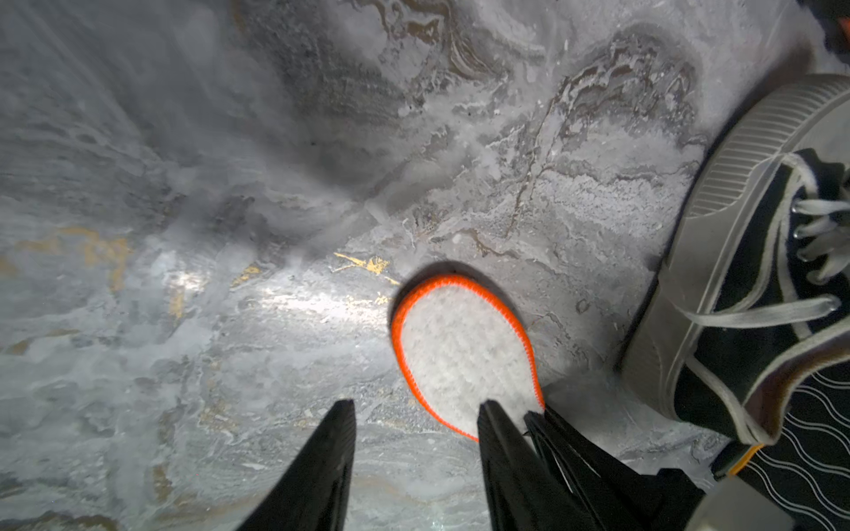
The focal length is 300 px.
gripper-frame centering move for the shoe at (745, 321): 0.197 meters right, 0.028 meters down
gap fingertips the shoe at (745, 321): 0.214 meters
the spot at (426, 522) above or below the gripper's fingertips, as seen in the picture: below
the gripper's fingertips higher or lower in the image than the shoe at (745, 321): lower
